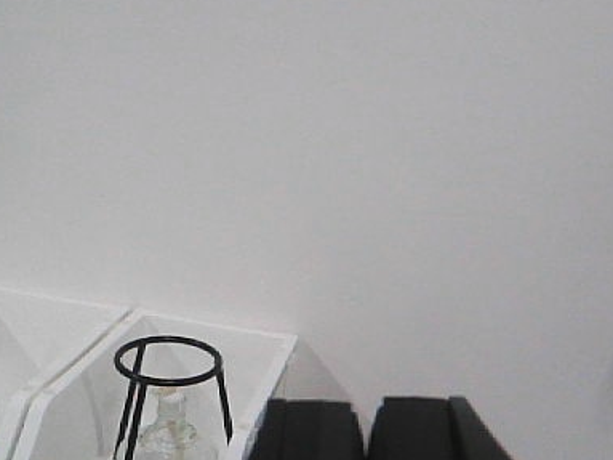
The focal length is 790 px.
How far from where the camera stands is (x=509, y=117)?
653mm

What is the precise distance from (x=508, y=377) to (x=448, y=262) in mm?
122

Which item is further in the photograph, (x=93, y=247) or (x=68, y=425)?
(x=93, y=247)

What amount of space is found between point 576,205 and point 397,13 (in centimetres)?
22.1

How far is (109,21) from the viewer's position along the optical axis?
2.261 feet

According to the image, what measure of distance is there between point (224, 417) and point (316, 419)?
56.5 cm

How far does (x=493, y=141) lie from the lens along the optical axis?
0.660 metres

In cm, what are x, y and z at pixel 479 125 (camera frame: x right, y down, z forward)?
(14.5, -8.7, 65.8)

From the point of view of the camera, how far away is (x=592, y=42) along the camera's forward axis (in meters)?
0.628

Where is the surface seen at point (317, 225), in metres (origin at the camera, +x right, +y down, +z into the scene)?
(0.010, -0.004, 0.703)

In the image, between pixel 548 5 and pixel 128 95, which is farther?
pixel 128 95

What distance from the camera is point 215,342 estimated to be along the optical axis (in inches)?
28.89

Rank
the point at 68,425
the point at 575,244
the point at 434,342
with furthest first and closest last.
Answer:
the point at 434,342 > the point at 575,244 > the point at 68,425

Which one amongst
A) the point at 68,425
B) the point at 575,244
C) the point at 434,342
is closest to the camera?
the point at 68,425

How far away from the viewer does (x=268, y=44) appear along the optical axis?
2.203ft

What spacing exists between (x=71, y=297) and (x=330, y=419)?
0.695 metres

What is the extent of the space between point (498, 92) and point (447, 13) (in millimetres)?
77

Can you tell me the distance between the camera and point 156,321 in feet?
2.433

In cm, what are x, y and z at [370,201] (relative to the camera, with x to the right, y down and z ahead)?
(5.6, -2.5, 69.0)

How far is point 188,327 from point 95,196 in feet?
0.478

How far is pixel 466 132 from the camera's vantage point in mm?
662

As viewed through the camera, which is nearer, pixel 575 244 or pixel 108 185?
pixel 575 244

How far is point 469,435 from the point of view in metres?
0.103
